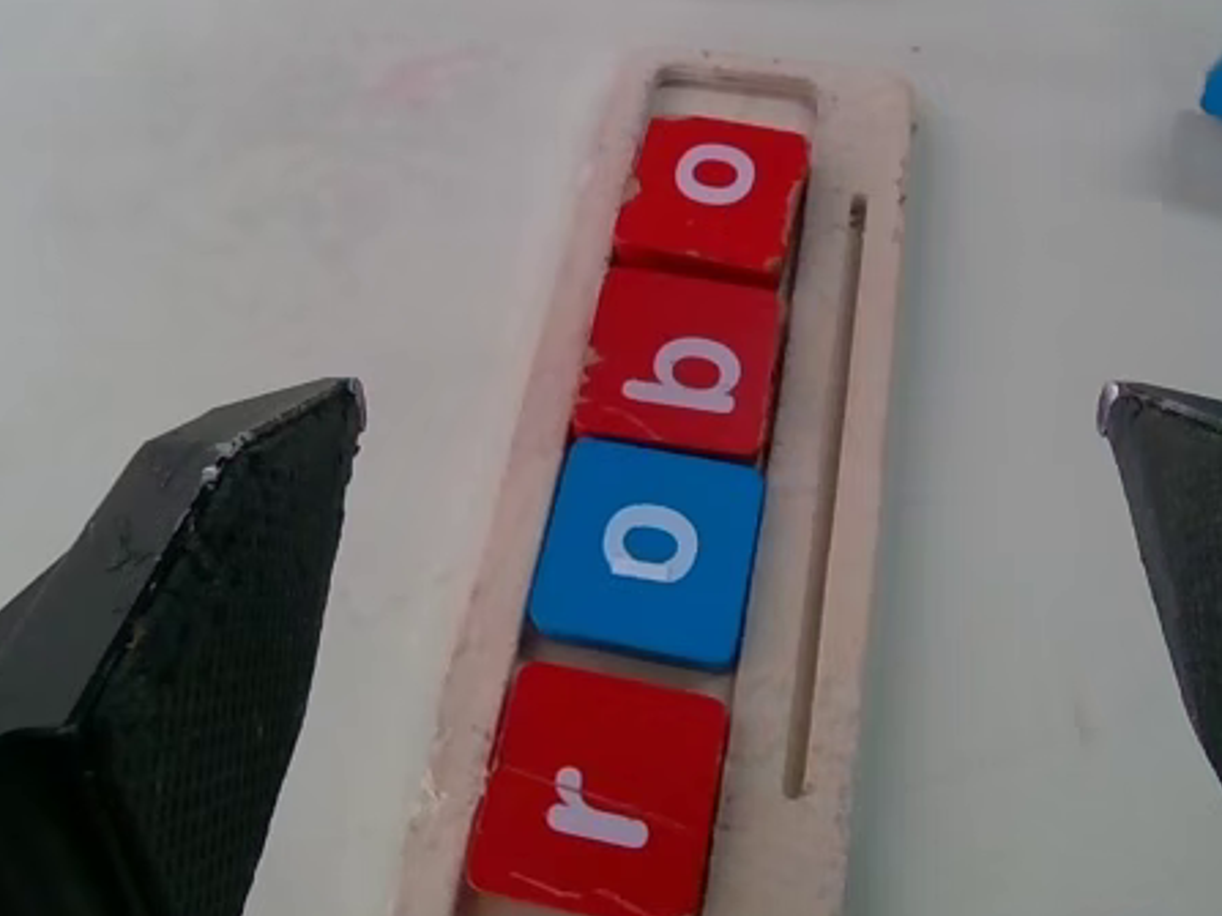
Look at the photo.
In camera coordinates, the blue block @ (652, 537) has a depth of 16 centimeters.
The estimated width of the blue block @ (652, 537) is 3 centimeters.
